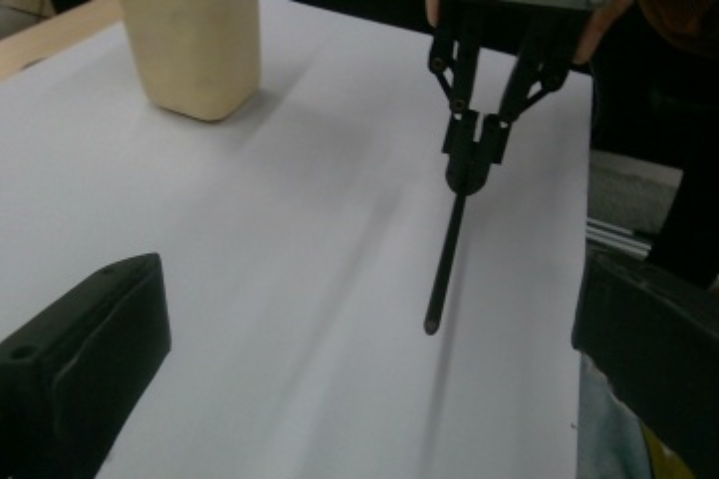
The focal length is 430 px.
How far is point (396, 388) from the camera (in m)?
0.225
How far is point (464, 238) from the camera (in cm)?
29.9
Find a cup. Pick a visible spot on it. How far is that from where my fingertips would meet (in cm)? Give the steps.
Where the fingertips would meet: at (367, 265), depth ≈ 11.2 cm
Cup: at (192, 54), depth ≈ 30.9 cm
Forward = object depth - fingertip depth = 30.9 - 11.2 = 19.7 cm
Right of the fingertips ≈ -10.6 cm
Down from the fingertips ≈ -13.9 cm
Straight-line distance = √(forward² + right² + down²) = √(19.7² + (-10.6)² + (-13.9)²) = 26.3 cm
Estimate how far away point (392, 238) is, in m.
0.293
